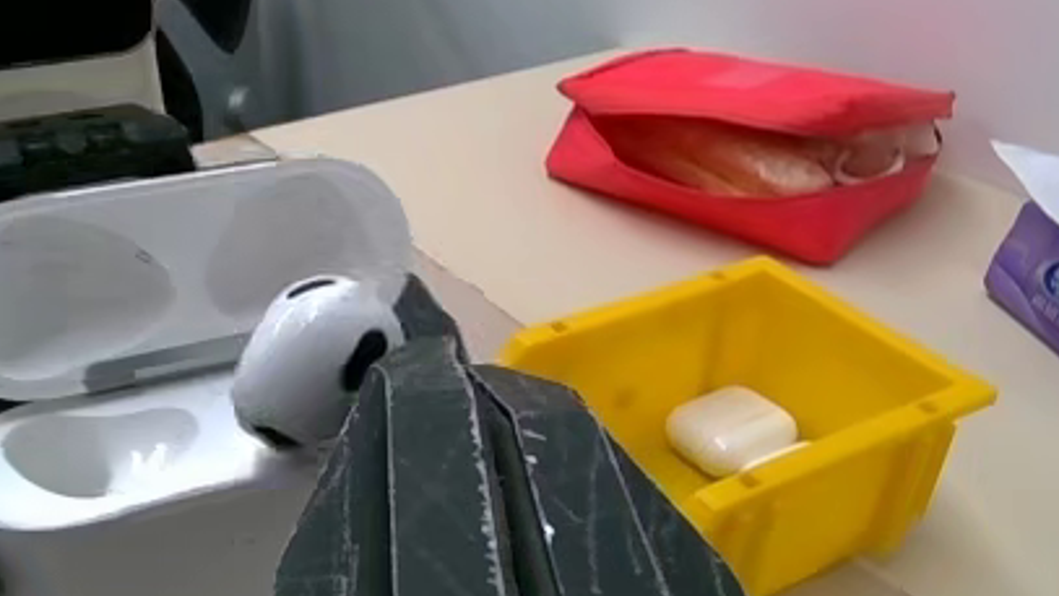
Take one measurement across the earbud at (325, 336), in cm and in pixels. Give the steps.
Actual size ≈ 1.9 cm
Opposite edges: (257, 433), (363, 285)
Size in pixels = √((363 - 257)² + (433 - 285)²) = 182 px
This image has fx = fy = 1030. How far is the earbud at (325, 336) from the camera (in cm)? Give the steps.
Depth = focal length · actual size / size in pixels = 1030 · 1.9 / 182 = 10.8 cm
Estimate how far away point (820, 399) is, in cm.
43.9
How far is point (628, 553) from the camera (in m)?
0.066
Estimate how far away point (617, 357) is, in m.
0.426
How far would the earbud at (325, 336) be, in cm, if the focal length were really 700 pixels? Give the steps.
Depth = focal length · actual size / size in pixels = 700 · 1.9 / 182 = 7.3 cm
